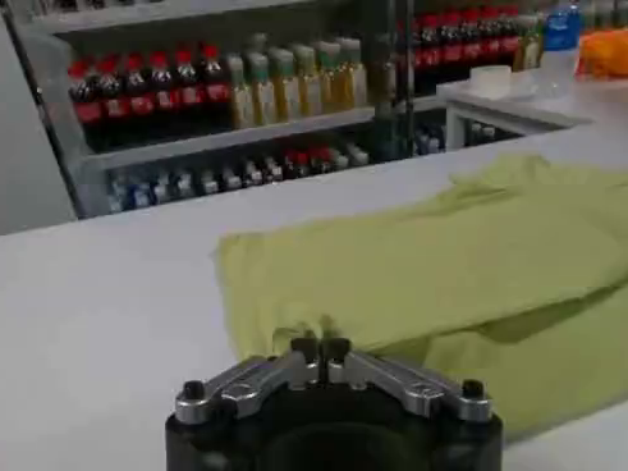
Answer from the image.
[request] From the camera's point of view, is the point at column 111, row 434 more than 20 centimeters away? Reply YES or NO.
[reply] YES.
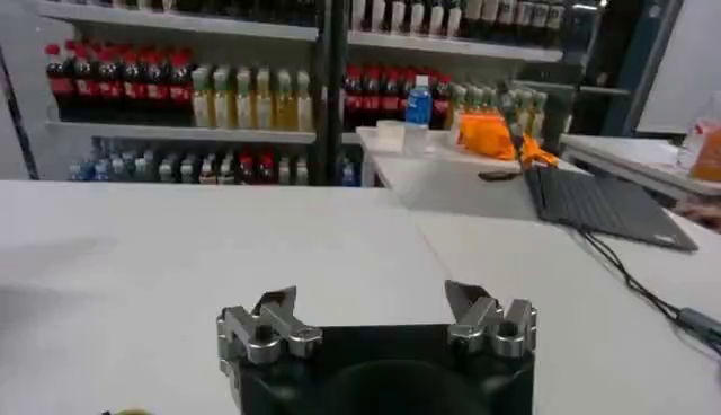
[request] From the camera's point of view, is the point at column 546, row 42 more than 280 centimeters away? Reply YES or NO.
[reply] NO.
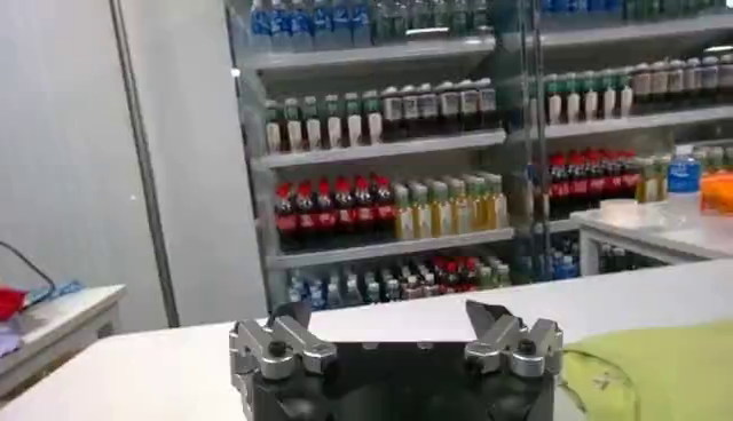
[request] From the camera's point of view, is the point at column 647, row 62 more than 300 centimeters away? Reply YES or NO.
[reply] NO.
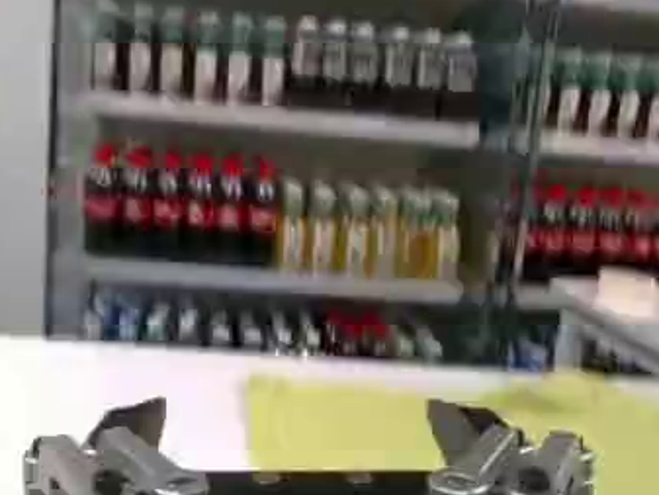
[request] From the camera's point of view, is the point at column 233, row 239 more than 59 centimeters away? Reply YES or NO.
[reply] YES.
